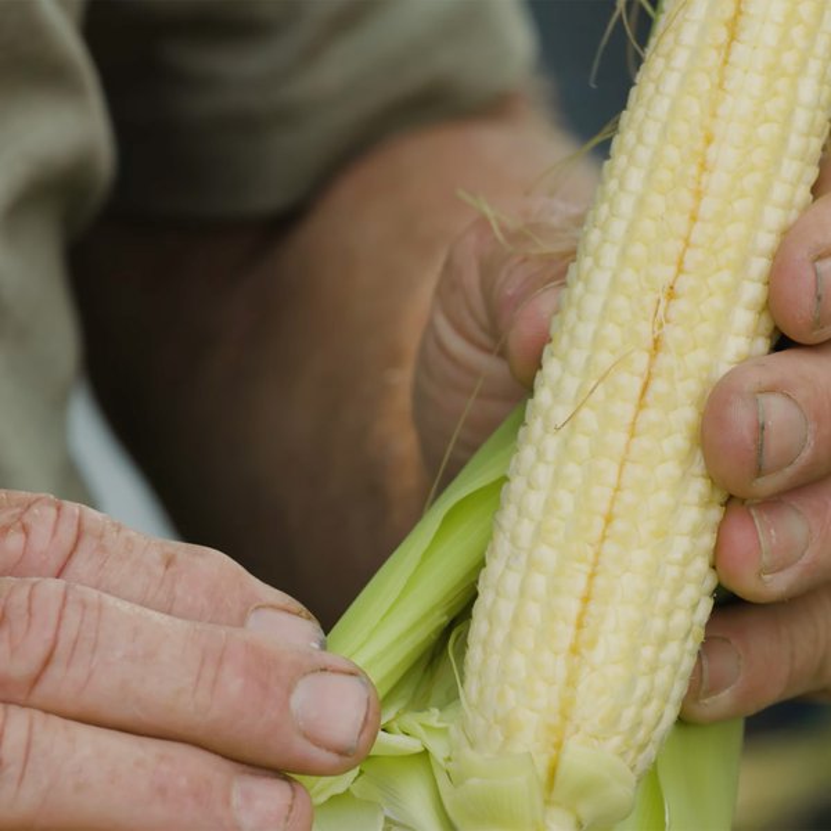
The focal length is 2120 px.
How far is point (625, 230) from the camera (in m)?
0.314
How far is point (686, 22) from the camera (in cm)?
31.7
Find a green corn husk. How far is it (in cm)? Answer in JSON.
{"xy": [428, 690], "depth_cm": 33.3}
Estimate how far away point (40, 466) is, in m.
0.439
